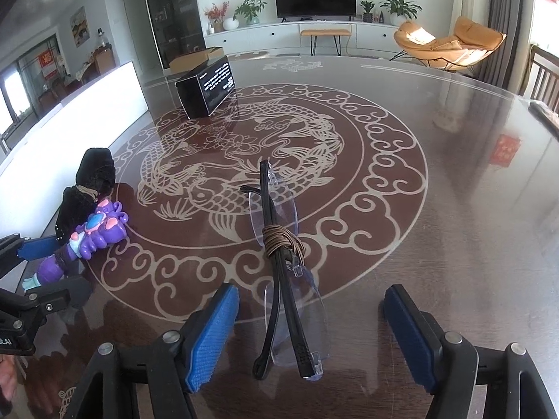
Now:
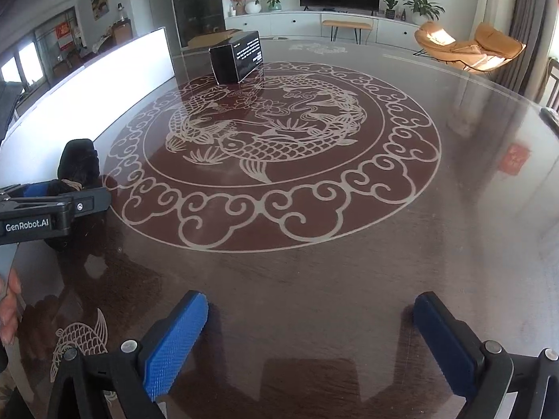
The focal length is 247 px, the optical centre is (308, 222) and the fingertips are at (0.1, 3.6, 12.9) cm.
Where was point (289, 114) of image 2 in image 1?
[259, 151]
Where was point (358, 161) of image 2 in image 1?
[335, 205]
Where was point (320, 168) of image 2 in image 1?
[293, 218]
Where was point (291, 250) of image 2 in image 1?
[265, 319]
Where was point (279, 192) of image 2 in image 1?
[250, 252]
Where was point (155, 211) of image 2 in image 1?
[131, 277]
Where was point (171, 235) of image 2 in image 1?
[148, 304]
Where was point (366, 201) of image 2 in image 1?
[344, 254]
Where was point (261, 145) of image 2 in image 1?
[230, 194]
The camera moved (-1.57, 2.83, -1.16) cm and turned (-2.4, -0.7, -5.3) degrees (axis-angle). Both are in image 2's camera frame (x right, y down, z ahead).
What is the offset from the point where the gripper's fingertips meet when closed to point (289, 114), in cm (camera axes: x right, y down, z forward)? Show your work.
Same point in image 1: (259, 151)
Lens distortion: too large to triangulate
Estimated depth ≈ 21.9 cm
Right of the camera ≈ -1.9 cm
Down from the camera ≈ -10.4 cm
Offset = (right, down, depth) - fingertips = (-1.9, -10.4, 21.9) - (0.1, 3.6, 12.9) = (-2.0, -14.0, 9.0) cm
Between the fingers? no
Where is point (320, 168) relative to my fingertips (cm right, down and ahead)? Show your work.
Same point in image 1: (293, 218)
Lens distortion: small
Without the rotation = (293, 218) rotated by (2.4, 0.7, 5.3) degrees = (297, 206)
Shift in y = 206 - 168 = 38 px
Pixels from centre = 206 - 222 = -16 px
Depth = (focal length · move down - pixels from centre · move ahead) / shift = (247 · 2.83 - (-16) · (-1.16)) / 38 = (699.01 - 18.56) / 38 = 680.45 / 38 = 17.9 cm
Right of the camera = (x - centre x) · depth / focal length = (320 - 308) · 17.9 / 247 = 0.9 cm
Down from the camera = (y - centre y) · depth / focal length = (168 - 222) · 17.9 / 247 = -3.9 cm
Offset = (right, down, depth) - fingertips = (0.9, -3.9, 17.9) - (0.1, 3.6, 12.9) = (0.8, -7.5, 5.0) cm
Between the fingers? no
